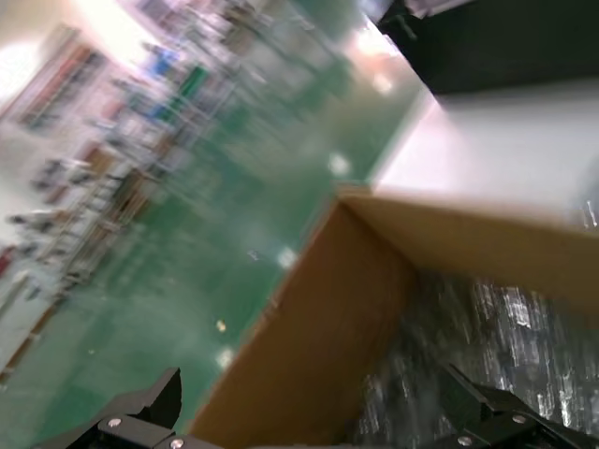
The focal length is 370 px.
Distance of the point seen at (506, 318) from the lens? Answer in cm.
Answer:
30.4
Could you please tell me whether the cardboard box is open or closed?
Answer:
It is open.
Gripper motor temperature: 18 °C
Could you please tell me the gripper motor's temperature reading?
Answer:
The gripper motor temperature reads 18 °C.
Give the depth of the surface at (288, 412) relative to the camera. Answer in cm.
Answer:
31.6
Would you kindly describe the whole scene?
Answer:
The tilted, blurry view shows a brown cardboard box beside a white surface, with dark gripper fingers along the bottom edge. Beyond it is a large indoor space with a glossy green floor reflecting bright lights. Cluttered tables or workbenches stand along the far side.
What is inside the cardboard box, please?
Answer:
Shiny, dark grey plastic-looking material.
